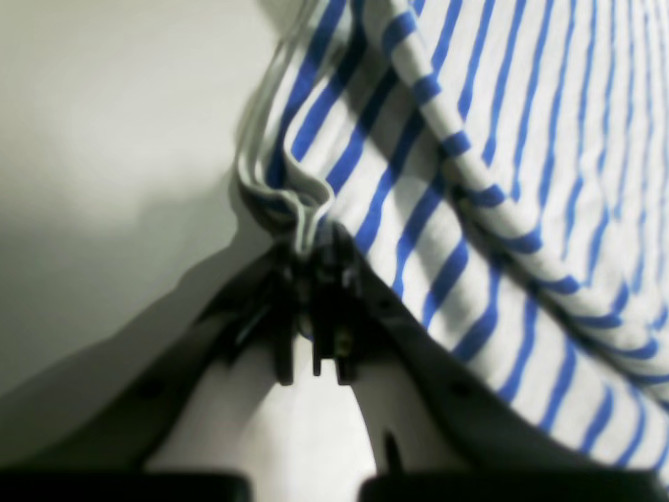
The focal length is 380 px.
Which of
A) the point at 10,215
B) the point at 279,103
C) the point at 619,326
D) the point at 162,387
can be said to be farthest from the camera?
the point at 619,326

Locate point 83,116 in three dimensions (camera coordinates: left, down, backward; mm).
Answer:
(71, -38, -102)

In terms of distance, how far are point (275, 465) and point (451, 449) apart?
7.8 cm

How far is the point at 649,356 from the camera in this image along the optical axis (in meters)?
0.19

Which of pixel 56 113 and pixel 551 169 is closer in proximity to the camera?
pixel 56 113

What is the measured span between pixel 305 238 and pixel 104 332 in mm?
61

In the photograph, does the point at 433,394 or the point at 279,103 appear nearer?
the point at 433,394

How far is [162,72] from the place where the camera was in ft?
0.37

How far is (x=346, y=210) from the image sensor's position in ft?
0.42

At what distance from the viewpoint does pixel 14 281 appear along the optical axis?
0.09 m

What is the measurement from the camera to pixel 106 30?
0.11m

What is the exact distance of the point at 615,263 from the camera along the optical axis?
0.669ft

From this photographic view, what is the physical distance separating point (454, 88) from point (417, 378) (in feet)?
0.49

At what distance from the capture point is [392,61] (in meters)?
0.15

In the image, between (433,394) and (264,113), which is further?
(264,113)

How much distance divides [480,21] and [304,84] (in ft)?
0.36

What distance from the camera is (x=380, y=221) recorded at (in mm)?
135

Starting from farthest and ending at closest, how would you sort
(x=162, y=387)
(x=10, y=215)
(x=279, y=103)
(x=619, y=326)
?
(x=619, y=326) > (x=279, y=103) > (x=10, y=215) > (x=162, y=387)

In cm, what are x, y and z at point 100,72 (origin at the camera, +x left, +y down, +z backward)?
(6.8, -5.2, -10.5)

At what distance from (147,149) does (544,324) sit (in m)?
0.18

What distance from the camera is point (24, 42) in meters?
0.10

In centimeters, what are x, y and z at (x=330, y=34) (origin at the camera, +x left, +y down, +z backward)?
(0.2, -8.0, -14.1)

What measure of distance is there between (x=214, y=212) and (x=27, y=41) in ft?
0.23
